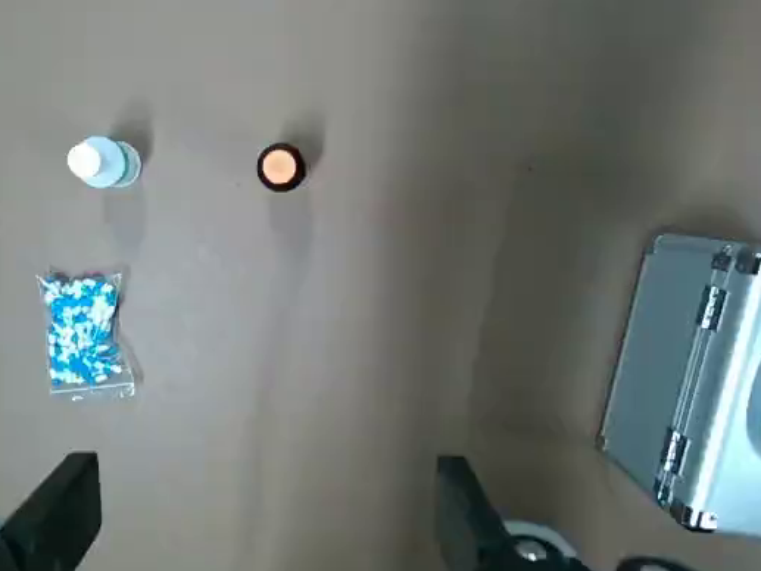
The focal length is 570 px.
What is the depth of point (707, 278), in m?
0.50
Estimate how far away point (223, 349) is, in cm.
62.0
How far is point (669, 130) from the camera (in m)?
0.58
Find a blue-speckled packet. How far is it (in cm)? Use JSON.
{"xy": [86, 331], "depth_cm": 60.9}
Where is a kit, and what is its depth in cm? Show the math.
Position in the image: (696, 383)
Edge pixels: (682, 234), (682, 526)
Span in the image = 526 − 234 = 292 px
Physical span ≈ 26.5 cm
Distance = focal length × physical span ÷ span in the image = 570 × 26.5 ÷ 292 = 51.7 cm
